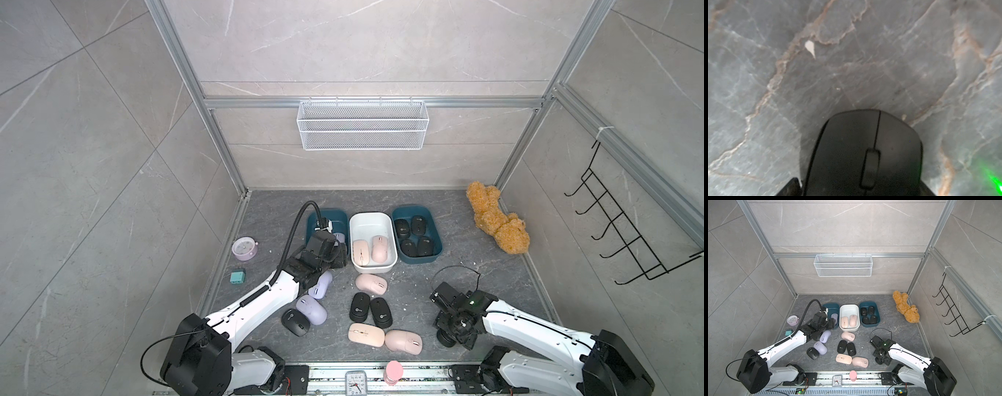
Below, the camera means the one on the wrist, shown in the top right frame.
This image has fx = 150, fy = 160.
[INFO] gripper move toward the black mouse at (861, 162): Right by 0 cm; up by 3 cm; back by 1 cm
